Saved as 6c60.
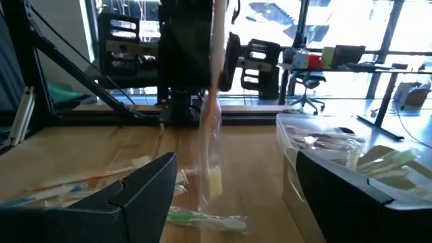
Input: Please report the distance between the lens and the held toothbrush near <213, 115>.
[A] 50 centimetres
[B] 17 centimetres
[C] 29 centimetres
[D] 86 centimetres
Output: B
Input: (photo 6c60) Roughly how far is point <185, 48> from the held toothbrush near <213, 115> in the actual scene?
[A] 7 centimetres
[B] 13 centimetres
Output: A
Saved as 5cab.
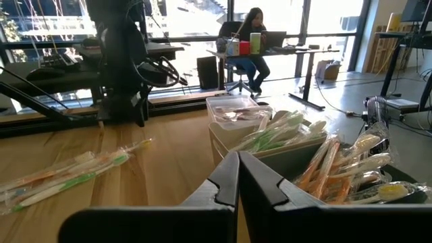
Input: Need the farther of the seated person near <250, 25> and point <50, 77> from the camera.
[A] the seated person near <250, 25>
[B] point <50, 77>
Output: A
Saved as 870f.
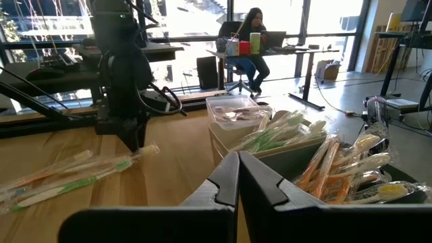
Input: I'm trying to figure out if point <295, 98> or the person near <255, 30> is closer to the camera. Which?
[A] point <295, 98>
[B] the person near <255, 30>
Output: B
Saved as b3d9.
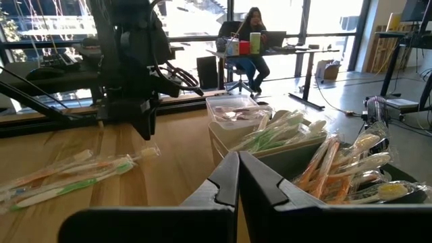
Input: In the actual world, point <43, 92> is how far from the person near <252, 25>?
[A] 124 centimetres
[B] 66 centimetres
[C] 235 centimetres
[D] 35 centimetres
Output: C
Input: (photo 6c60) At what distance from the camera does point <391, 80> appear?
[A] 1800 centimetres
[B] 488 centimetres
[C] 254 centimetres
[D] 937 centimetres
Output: C
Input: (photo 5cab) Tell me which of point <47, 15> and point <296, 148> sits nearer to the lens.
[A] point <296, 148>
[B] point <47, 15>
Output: A
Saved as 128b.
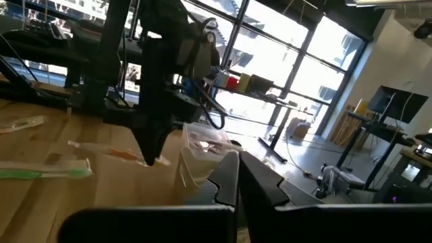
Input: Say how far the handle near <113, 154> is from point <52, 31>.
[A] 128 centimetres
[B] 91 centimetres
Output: B
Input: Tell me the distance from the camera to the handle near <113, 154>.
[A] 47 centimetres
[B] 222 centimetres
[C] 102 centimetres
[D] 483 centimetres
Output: A
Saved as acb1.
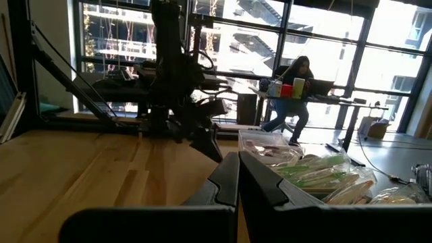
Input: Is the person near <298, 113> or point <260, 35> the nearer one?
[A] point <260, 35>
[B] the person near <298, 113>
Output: B
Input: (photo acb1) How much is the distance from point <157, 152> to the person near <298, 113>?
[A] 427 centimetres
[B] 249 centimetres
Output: B
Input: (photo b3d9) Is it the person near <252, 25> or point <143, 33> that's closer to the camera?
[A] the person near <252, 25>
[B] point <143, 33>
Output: B
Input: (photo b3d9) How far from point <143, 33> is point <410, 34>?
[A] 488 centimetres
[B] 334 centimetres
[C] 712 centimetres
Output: B
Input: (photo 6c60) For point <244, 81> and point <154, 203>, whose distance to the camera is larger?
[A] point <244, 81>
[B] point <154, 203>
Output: A
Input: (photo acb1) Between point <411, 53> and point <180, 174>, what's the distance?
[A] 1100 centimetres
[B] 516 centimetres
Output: B
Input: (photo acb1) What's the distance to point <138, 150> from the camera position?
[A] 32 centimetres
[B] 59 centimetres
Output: B
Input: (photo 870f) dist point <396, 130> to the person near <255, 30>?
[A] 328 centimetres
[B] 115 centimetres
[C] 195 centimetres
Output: C
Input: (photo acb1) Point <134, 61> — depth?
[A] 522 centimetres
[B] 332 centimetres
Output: B
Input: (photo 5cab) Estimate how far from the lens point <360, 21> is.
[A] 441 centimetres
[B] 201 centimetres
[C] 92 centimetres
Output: A
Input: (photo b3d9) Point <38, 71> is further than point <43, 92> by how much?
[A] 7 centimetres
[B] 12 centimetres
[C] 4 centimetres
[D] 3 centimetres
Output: B
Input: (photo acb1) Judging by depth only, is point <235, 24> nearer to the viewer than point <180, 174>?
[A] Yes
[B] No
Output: B
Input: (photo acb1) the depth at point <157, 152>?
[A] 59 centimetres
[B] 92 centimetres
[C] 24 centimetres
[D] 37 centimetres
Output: A
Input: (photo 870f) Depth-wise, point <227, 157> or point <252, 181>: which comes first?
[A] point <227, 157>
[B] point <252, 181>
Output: B
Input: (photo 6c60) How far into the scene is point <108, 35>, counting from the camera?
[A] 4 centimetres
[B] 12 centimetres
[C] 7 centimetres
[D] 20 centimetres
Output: D
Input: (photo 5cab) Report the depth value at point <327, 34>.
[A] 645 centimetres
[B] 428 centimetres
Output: B
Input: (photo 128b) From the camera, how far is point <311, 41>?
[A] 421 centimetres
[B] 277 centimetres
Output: A
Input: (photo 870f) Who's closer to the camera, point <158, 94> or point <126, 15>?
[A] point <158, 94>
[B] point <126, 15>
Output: B
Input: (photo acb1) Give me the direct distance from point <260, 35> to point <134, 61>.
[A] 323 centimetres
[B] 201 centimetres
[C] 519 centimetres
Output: B
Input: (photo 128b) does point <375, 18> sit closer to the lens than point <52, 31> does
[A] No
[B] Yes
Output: A
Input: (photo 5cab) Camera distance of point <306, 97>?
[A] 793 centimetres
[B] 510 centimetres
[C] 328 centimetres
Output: C
